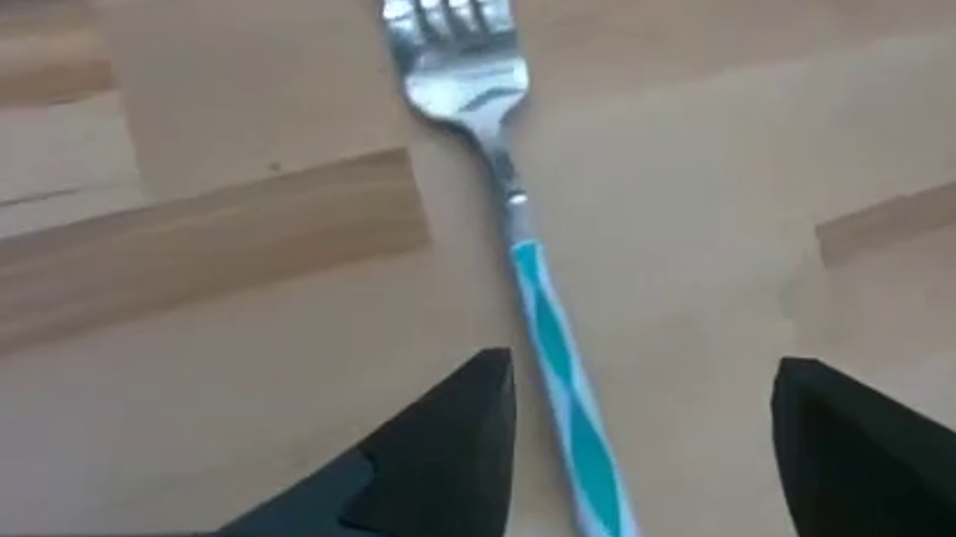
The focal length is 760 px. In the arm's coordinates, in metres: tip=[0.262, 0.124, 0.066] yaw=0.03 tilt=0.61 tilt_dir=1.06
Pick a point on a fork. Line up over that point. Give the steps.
Fork: at (526, 268)
Going straight down, the gripper lands at: (528, 381)
Error right in the picture ≈ 0.000 m
Error up in the picture ≈ 0.025 m
Picture right, in the arm's axes = (cos(yaw), sin(yaw)) = (cos(0.03), sin(0.03)) = (1.000, 0.030)
Picture up, in the arm's axes = (-sin(yaw), cos(yaw)) = (-0.030, 1.000)
Move = error right × picture right + error up × picture up = 0.000 × (1.000, 0.030) + 0.025 × (-0.030, 1.000) = (-0.001, 0.025) m
Target = tip + move = (0.262, 0.124) + (-0.001, 0.025) = (0.261, 0.149) m
Distance to move = √((-0.001)² + 0.025²) = 0.025 m
Already lined up (within 0.02 m)? 0.025 ≥ 0.02, so no
